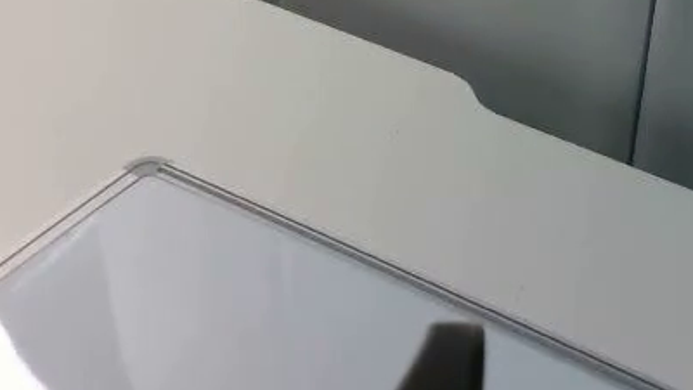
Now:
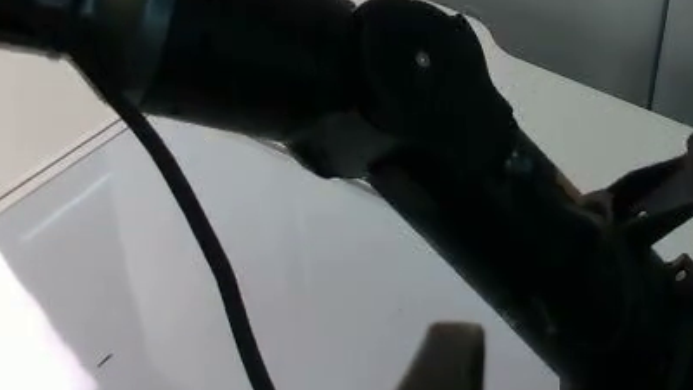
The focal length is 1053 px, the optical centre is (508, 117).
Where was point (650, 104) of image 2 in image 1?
[631, 159]
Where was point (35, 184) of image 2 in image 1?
[25, 255]
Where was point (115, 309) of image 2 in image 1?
[106, 382]
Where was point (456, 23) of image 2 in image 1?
moved
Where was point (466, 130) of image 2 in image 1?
moved
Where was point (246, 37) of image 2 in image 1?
moved
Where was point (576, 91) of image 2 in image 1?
[557, 146]
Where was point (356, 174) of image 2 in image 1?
moved
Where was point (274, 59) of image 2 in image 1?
moved
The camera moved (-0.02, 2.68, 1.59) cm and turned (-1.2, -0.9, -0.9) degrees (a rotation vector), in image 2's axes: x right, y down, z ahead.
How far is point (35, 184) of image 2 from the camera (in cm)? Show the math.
In image 1: (25, 255)
Lens distortion: too large to triangulate
Depth by eye ~ 68.9 cm
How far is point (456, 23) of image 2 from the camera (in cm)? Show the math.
In image 1: it moved, so can't triangulate
Depth by eye ~ 36.6 cm
